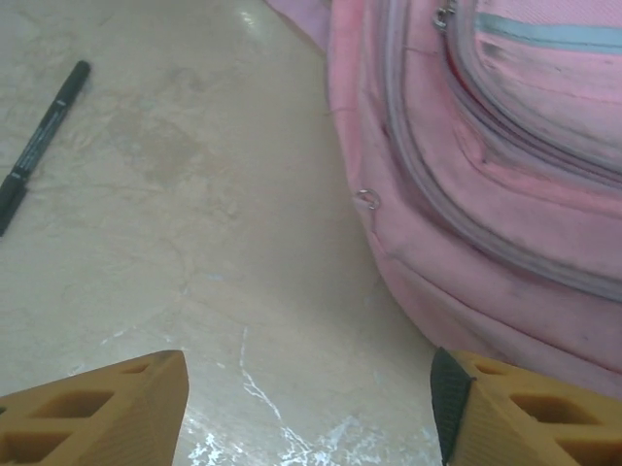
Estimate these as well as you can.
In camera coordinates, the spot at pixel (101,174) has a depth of 25.6 cm.
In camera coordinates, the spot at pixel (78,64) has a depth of 27.1 cm.
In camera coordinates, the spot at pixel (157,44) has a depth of 27.7 cm.
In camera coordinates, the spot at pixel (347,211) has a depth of 24.4 cm.
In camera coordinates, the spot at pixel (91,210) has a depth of 25.0 cm.
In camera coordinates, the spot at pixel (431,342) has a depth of 21.1 cm.
